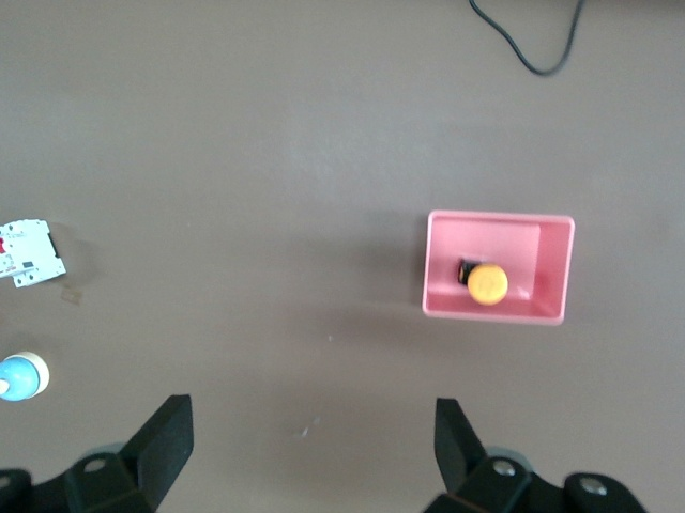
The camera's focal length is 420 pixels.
**Question:** Is the yellow button at a distance of less than 8 inches from the tips of the gripper fingers? Return a boolean.
**Answer:** false

**Question:** Which direction and how far sideways to align the fingertips with the pink box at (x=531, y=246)?
**Answer:** I'd say 9.1 inches right.

**Question:** How far does the hand have to reach forward to get level with the pink box?
**Answer:** 12.8 inches more.

**Question:** In the wrist camera, up or down from the end effector centerline, how far is the pink box?
**Answer:** It's 1.4 inches up.

